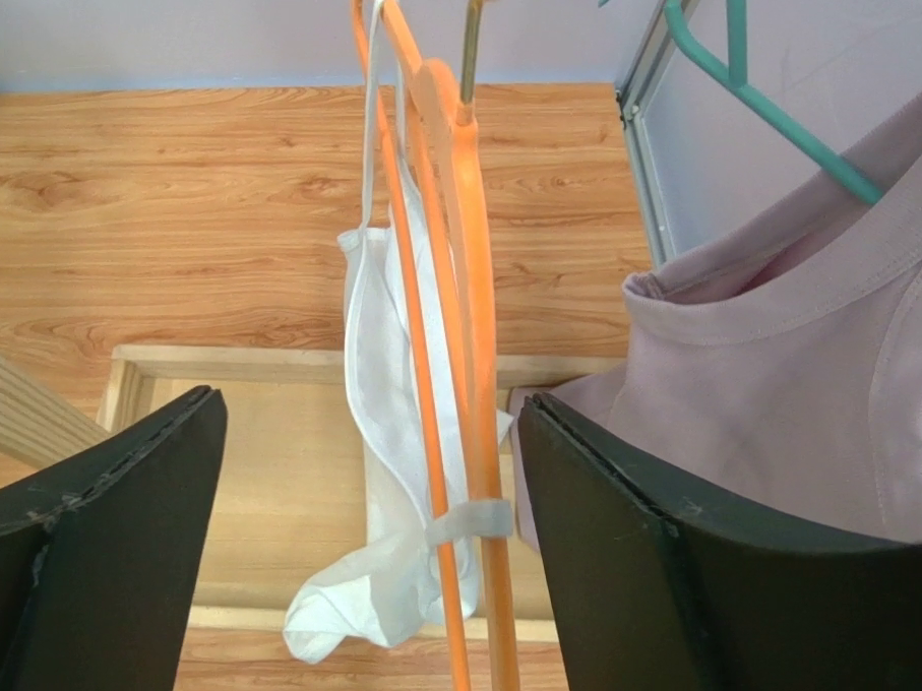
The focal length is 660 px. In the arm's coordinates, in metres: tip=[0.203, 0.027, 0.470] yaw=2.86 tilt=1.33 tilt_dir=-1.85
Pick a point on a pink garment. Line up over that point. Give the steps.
Pink garment: at (818, 382)
Spot straight below the gripper: (371, 566)
Offset right in the picture: about 0.194 m
Offset up in the picture: about 0.049 m
Picture right, in the arm's axes = (cos(yaw), sin(yaw)) = (cos(2.86), sin(2.86)) = (-0.961, 0.278)
Picture up, in the arm's axes = (-sin(yaw), cos(yaw)) = (-0.278, -0.961)
Move = offset right * picture right + offset up * picture up = 0.194 * (-0.961, 0.278) + 0.049 * (-0.278, -0.961) = (-0.200, 0.007) m
New position = tip + move = (0.203, 0.027) + (-0.200, 0.007) = (0.003, 0.034) m
Distance to move = sqrt((-0.200)^2 + 0.007^2) = 0.200 m
Lined up before the move (within 0.02 m)? 0.200 >= 0.02, so no
